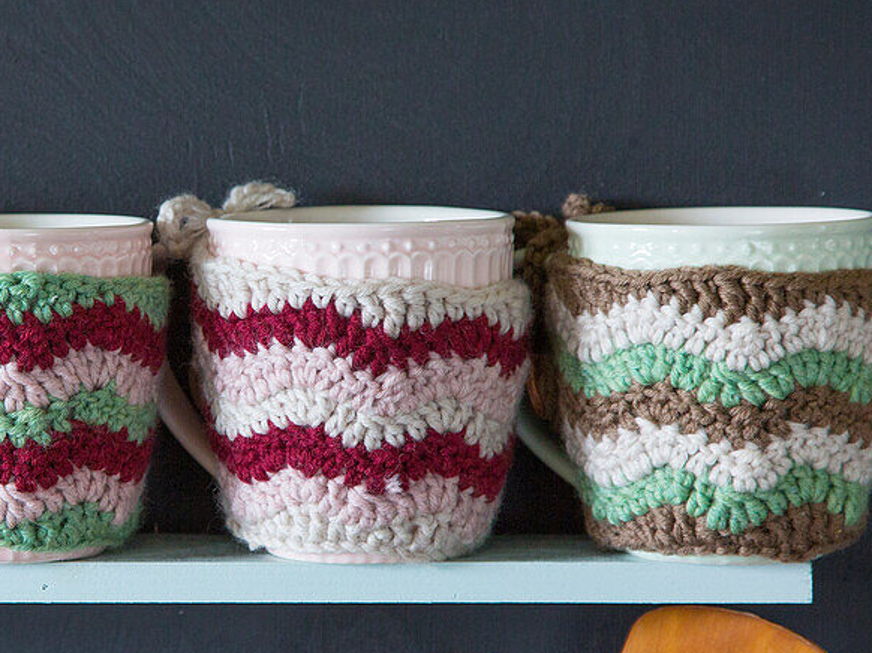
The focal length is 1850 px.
Prompt: Quick check: width of the pink ceramic mug near <355, 378>?
Response: approx. 10.0cm

Prompt: For this image, determine the depth of the pink ceramic mug near <355, 378>.
Response: approx. 51.1cm

